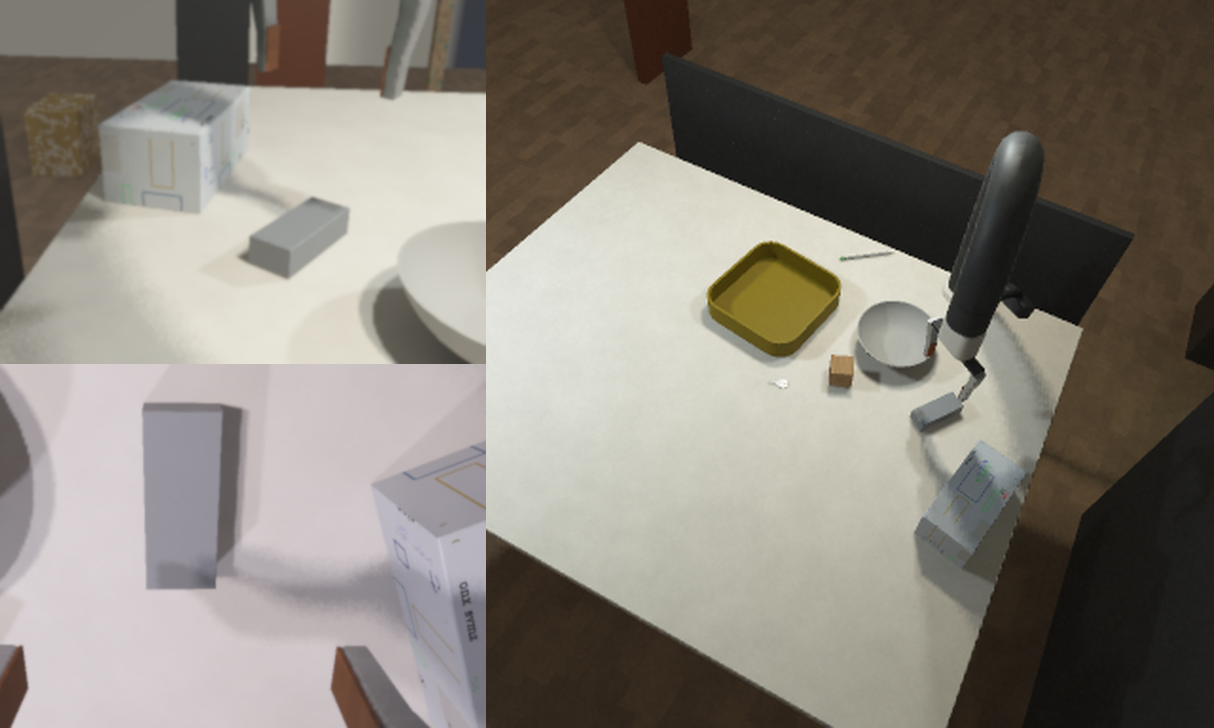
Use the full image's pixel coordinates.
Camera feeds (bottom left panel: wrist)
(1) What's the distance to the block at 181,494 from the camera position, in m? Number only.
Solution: 0.251
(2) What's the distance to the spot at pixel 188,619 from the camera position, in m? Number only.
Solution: 0.311
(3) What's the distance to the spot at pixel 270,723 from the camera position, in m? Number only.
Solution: 0.355
